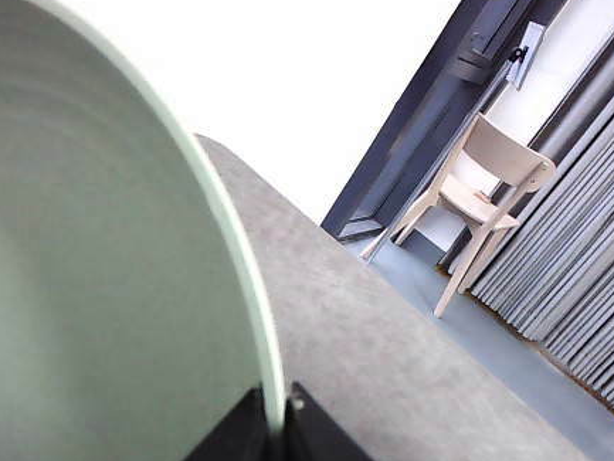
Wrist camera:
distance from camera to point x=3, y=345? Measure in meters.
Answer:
0.171m
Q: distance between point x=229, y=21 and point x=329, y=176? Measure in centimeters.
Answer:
65.4cm
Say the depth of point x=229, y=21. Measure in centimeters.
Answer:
89.9cm
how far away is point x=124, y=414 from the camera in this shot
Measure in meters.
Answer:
0.162m
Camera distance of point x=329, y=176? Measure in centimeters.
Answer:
151.3cm
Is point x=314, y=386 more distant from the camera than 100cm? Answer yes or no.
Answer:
no
